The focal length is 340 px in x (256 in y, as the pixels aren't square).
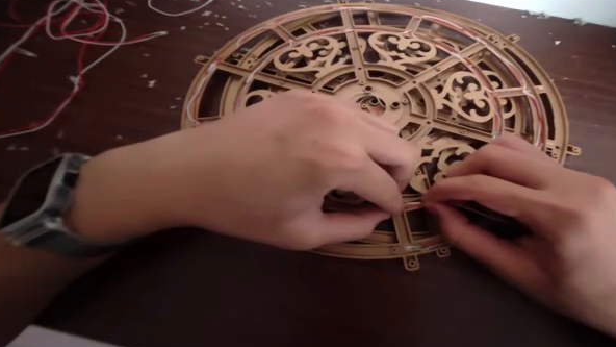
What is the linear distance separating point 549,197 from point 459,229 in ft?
0.18

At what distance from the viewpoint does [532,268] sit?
0.537ft

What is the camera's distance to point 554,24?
0.25m

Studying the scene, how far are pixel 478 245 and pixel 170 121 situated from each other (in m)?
0.23

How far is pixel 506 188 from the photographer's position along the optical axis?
6.11 inches

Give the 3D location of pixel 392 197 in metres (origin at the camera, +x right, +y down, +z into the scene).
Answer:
(0.043, 0.016, 0.170)

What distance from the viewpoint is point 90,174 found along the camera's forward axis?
17.2 centimetres

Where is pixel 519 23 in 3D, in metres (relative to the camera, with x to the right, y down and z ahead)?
(0.195, -0.181, 0.256)

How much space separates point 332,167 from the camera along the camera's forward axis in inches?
5.27

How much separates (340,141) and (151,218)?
0.305 feet

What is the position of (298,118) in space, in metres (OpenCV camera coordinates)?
(-0.004, -0.032, 0.144)

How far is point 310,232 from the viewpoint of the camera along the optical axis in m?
0.17

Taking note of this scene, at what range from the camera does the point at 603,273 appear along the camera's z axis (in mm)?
137

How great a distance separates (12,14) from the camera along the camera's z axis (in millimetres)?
291

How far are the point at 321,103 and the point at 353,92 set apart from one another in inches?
4.14

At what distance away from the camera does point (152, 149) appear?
169 millimetres
